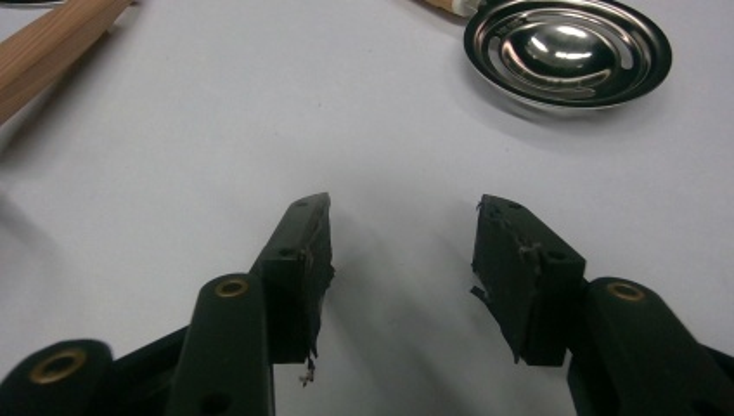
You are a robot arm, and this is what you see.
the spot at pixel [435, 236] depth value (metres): 0.12
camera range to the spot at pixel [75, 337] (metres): 0.11
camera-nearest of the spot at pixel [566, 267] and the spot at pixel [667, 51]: spot at pixel [566, 267]
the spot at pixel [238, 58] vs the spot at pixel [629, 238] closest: spot at pixel [629, 238]
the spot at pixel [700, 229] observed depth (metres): 0.11
